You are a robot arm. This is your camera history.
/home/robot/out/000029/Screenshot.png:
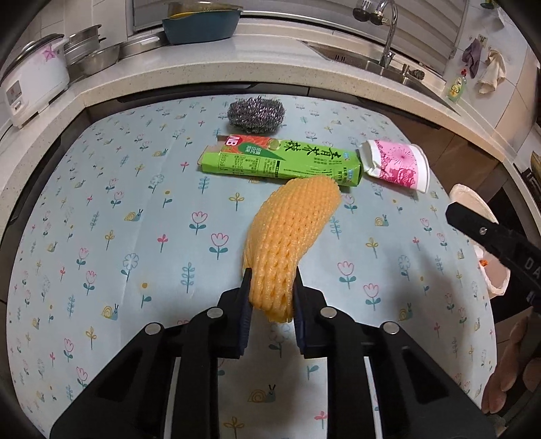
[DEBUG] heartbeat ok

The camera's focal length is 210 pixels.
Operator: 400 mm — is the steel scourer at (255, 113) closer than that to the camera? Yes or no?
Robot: Yes
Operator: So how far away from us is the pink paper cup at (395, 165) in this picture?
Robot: Approx. 213 mm
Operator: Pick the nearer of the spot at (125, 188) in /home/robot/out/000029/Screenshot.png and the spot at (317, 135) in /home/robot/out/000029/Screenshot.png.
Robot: The spot at (125, 188) in /home/robot/out/000029/Screenshot.png
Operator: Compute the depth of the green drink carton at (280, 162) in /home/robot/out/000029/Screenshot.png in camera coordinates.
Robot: Approx. 203 mm
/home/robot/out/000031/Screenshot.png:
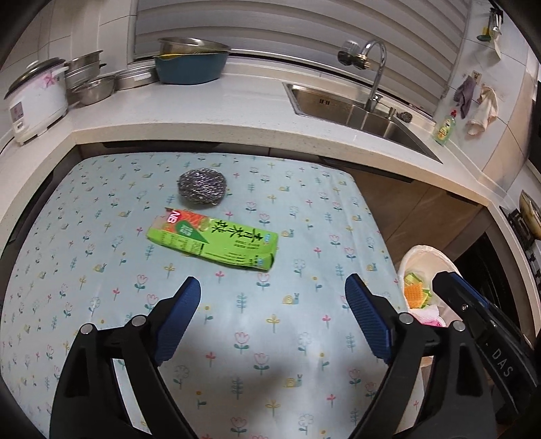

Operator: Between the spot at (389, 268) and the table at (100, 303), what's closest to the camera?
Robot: The table at (100, 303)
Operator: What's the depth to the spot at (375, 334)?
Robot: Approx. 72 mm
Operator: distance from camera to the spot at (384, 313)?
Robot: Approx. 74 mm
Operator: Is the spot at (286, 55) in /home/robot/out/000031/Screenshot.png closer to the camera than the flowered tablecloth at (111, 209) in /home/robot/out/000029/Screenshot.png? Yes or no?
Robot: No
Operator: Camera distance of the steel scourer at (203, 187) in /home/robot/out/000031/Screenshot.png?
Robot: Approx. 274 mm
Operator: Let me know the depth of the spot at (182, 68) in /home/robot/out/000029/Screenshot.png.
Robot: Approx. 275 mm
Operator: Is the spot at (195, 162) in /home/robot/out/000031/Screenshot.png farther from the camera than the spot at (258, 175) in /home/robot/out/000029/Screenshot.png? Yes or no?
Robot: Yes
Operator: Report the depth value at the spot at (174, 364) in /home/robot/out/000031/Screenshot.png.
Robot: Approx. 156 mm
